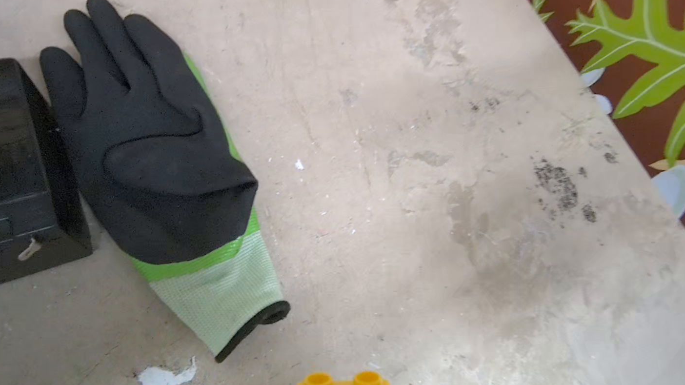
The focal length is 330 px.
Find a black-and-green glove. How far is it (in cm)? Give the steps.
Location: (167, 183)
Opposite edges: (74, 9), (247, 333)
Size in the image = sqrt((247 - 74)**2 + (333 - 9)**2) = 367 px
Actual size ~ 23.5 cm
Depth = focal length * actual size / size in the image = 330 * 23.5 / 367 = 21.1 cm
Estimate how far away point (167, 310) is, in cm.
20.1
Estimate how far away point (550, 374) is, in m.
0.269
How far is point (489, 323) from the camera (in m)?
0.267
